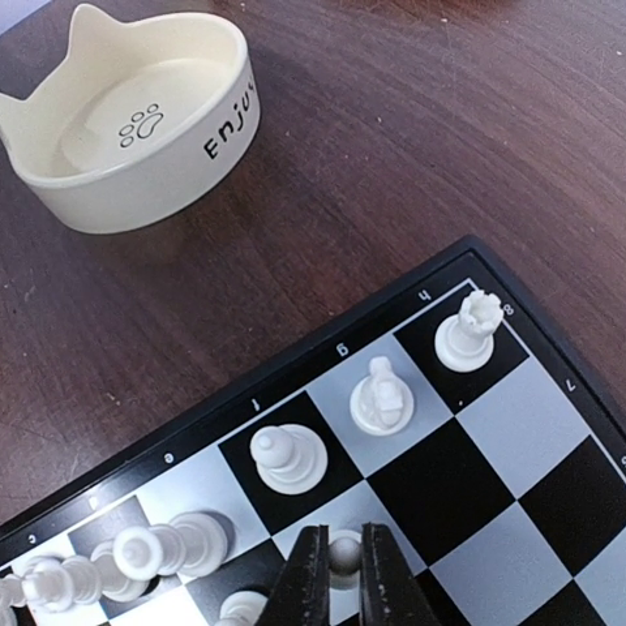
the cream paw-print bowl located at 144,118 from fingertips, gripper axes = Left by 0.102 m, up by 0.098 m, forward by 0.159 m
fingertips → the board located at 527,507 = 0.056 m
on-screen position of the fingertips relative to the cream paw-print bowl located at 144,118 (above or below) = Below
